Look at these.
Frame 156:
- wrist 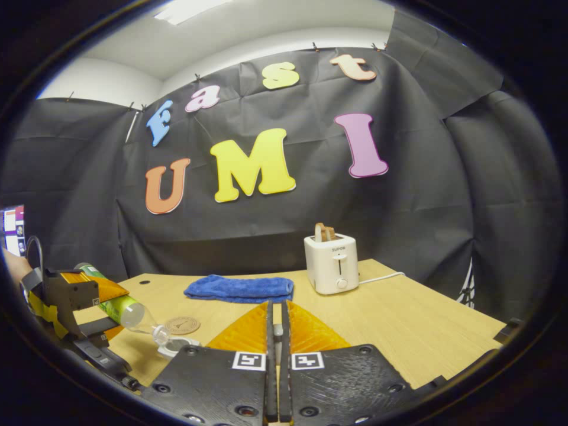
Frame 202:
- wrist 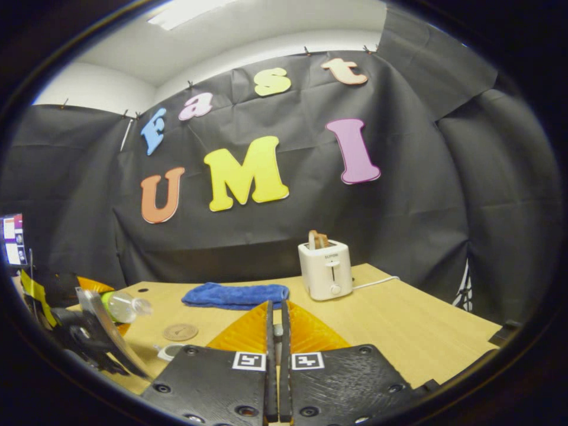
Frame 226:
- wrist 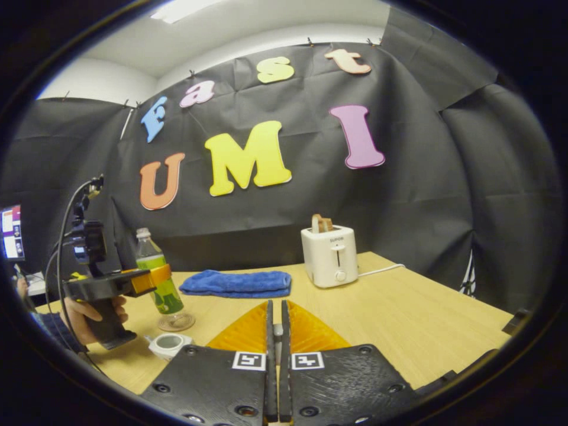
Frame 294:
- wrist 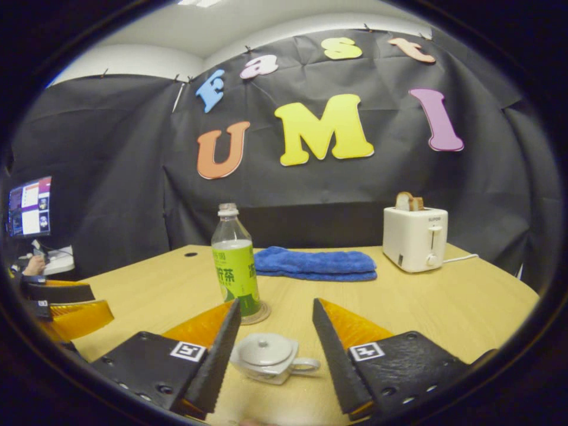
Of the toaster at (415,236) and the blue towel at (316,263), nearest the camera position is the toaster.
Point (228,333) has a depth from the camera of 3.5 inches.
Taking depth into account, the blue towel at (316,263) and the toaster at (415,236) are 9.7 inches apart.
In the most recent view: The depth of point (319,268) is 17.0 inches.
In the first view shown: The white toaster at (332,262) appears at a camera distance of 17.6 inches.
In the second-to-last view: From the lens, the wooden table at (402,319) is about 9.0 inches away.
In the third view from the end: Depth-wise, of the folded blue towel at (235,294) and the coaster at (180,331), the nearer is the coaster.
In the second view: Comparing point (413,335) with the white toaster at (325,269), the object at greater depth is the white toaster at (325,269).
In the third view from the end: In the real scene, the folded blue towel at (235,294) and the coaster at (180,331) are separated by 8.7 inches, point to point.
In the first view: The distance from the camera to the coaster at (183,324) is 13.3 inches.
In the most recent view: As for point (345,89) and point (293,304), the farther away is point (345,89).
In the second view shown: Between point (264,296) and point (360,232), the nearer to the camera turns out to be point (264,296).
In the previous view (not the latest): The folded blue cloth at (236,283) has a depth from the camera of 19.6 inches.
